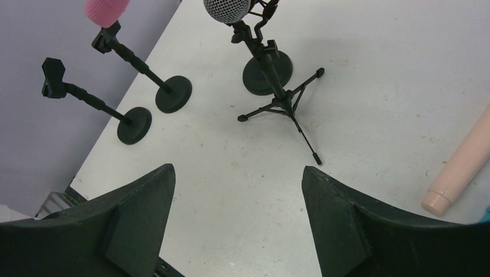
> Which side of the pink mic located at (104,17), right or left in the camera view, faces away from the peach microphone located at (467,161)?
Left
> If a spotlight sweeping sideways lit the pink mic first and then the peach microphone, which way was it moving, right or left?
Right
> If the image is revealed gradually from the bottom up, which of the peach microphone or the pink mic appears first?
The peach microphone
